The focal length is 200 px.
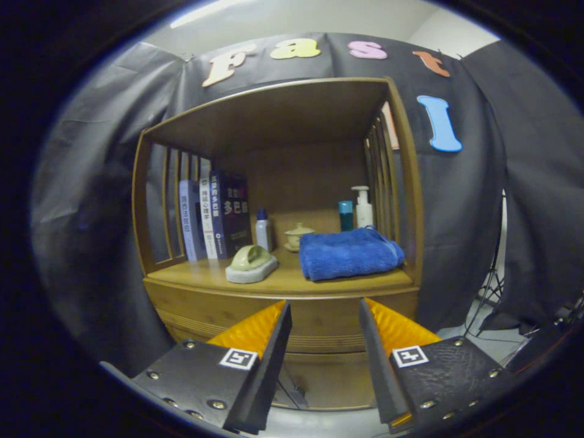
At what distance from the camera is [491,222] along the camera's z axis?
52.2 centimetres

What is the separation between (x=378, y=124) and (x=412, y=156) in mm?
203

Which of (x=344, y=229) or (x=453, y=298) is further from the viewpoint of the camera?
(x=453, y=298)

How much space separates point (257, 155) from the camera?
2.092 feet

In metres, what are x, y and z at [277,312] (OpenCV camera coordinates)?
(-0.013, 0.073, 0.123)

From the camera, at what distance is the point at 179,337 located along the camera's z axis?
328 millimetres

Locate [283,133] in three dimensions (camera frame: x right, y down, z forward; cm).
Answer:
(-3.1, -26.5, 49.6)

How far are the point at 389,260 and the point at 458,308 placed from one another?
0.80 m

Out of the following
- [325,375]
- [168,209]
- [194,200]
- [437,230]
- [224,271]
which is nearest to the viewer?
[325,375]

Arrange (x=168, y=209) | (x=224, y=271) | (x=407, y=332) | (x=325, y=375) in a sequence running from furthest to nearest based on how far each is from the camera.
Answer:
(x=168, y=209)
(x=224, y=271)
(x=325, y=375)
(x=407, y=332)

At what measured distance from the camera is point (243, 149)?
0.59 metres

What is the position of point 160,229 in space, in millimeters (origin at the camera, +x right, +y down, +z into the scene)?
(-528, 37, 667)

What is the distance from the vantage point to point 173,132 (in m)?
0.38

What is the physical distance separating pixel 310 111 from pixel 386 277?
0.40 m

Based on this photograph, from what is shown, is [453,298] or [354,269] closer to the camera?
[354,269]

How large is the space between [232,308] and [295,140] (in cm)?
51.8

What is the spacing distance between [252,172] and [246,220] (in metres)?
0.18

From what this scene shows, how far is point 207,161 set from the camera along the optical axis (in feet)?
2.09

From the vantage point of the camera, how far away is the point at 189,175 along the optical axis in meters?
0.53

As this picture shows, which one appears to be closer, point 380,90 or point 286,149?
point 380,90

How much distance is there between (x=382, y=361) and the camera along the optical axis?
0.06 m

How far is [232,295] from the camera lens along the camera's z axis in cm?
28.2

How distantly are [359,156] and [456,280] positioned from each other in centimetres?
70.8
